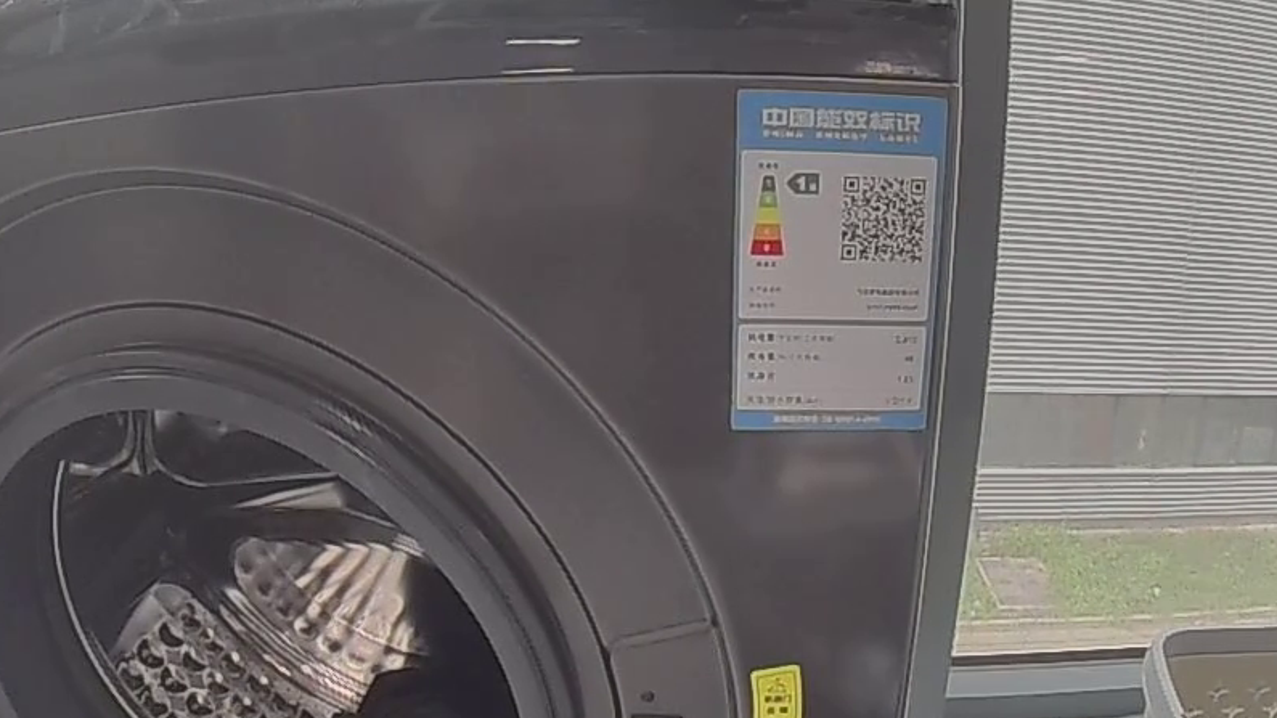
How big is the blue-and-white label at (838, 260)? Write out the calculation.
Real size ≈ 11.0 cm
Endpoints: (835, 428), (843, 91)
Size in pixels = √((843 - 835)² + (428 - 91)²) = 337 px
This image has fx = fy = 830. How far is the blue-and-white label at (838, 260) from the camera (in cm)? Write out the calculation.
Depth = focal length × real size / size in pixels = 830 × 11.0 / 337 = 27.1 cm
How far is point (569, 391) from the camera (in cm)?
28.0
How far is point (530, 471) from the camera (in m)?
0.29
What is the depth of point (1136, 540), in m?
1.03
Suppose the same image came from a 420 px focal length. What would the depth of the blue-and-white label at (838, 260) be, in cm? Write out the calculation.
Depth = focal length × real size / size in pixels = 420 × 11.0 / 337 = 13.7 cm
